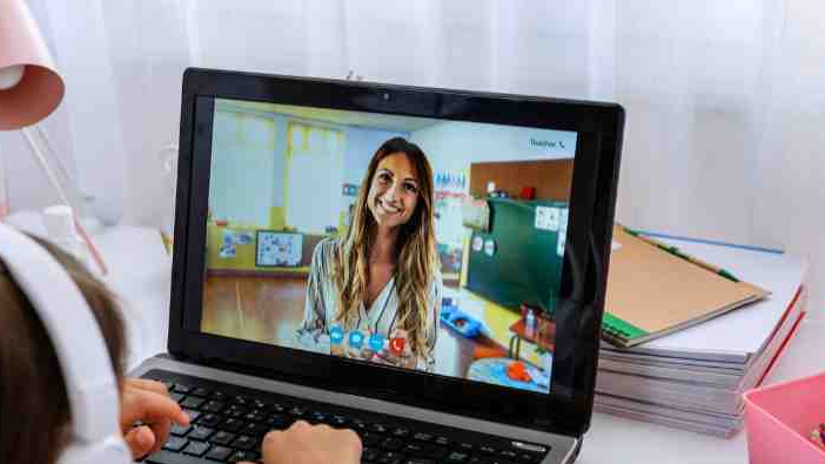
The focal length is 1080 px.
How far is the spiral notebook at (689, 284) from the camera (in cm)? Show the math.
Edges: (606, 292), (765, 292)
True size ≈ 14.4 cm
Size in the image = 765 − 606 = 159 px
Distance = focal length × true size / size in the image = 1080 × 14.4 / 159 = 97.8 cm
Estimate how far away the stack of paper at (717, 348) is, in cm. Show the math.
Edges: (722, 242), (683, 429)
True size ≈ 16.0 cm
Size in the image = √((722 − 683)² + (429 − 242)²) = 191 px
Distance = focal length × true size / size in the image = 1080 × 16.0 / 191 = 90.5 cm
